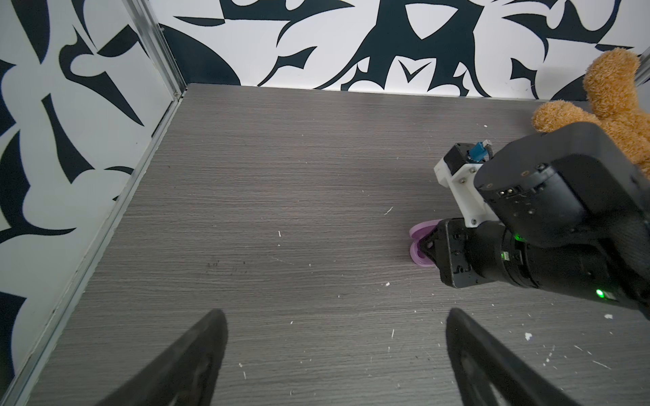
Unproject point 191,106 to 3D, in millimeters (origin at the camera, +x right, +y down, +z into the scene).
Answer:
(-326, -189, 518)

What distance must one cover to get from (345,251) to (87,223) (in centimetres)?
42.9

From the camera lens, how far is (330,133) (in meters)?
0.50

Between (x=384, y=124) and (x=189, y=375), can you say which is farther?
(x=384, y=124)

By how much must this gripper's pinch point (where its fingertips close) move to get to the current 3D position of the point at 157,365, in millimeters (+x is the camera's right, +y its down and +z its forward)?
(-49, -5, -30)

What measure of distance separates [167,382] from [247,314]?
0.846ft

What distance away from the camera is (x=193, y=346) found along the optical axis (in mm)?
76

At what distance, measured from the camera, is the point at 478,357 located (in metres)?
0.07

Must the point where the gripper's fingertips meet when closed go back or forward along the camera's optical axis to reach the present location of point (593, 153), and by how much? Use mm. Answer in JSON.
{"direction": "forward", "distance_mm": 30}

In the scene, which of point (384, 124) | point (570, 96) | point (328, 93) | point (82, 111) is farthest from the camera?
point (570, 96)

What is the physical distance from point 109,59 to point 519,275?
2.217 feet

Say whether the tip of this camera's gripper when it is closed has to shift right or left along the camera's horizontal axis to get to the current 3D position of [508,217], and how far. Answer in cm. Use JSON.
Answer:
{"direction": "right", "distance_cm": 12.9}

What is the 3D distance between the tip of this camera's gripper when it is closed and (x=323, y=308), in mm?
232

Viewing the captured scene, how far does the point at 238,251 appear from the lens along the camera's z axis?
34.1 cm

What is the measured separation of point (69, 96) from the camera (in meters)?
0.35

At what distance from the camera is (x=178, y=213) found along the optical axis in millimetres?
369

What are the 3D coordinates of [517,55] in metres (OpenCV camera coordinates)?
(0.476, -0.335, 0.584)

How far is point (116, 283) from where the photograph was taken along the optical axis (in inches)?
12.06

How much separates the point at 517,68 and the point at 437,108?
0.25 m

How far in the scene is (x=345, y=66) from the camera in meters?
0.58

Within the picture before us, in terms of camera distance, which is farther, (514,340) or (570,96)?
(570,96)

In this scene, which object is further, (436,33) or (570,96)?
(570,96)

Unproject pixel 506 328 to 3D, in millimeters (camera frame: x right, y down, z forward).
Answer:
(236, 171, 308)

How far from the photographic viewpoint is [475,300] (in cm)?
32.6

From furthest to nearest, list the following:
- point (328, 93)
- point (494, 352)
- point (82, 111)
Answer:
point (328, 93) > point (82, 111) > point (494, 352)

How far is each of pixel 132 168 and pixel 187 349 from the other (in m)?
0.55

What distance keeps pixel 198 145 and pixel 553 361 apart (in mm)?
646
